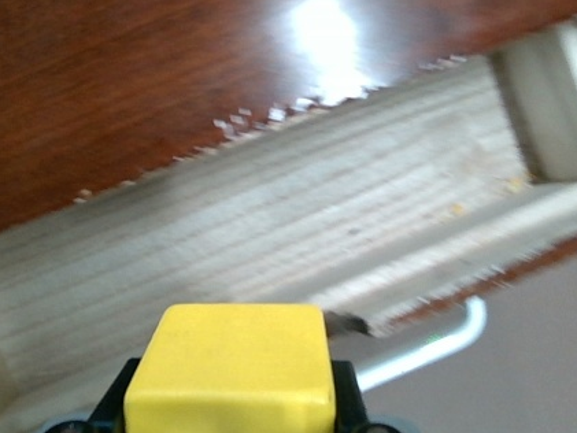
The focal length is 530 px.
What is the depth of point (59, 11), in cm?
17.8
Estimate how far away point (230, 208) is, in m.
0.265
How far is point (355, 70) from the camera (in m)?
0.184
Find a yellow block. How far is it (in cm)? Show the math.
Location: (229, 399)
Endpoints: (125, 413), (333, 413)
Size in the image = 333 − 125 = 208 px
Physical size ≈ 4.9 cm
Distance from the camera = focal length × physical size / size in the image = 530 × 4.9 / 208 = 12.5 cm
